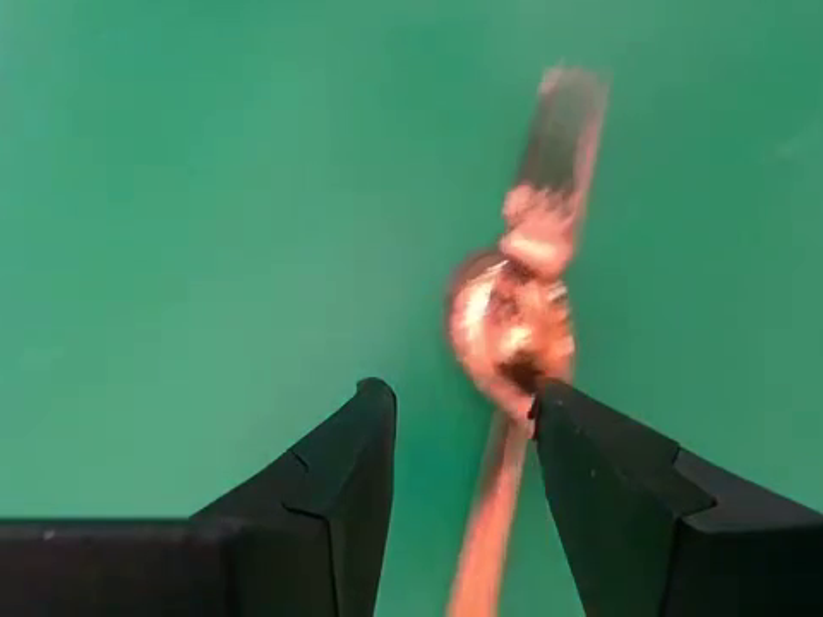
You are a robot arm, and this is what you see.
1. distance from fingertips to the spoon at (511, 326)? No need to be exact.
66 millimetres.
